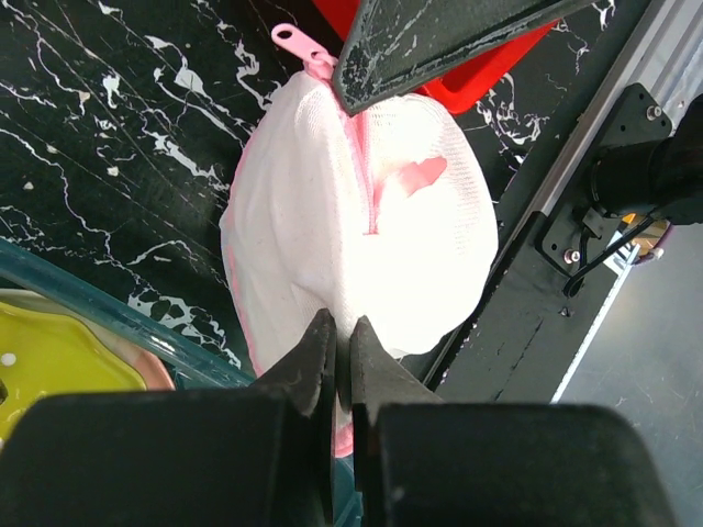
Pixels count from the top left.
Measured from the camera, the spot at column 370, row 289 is 12.9 cm away.
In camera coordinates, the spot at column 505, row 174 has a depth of 38.5 cm.
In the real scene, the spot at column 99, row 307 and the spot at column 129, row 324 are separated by 1.6 cm, point to point.
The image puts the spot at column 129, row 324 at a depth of 21.4 cm.
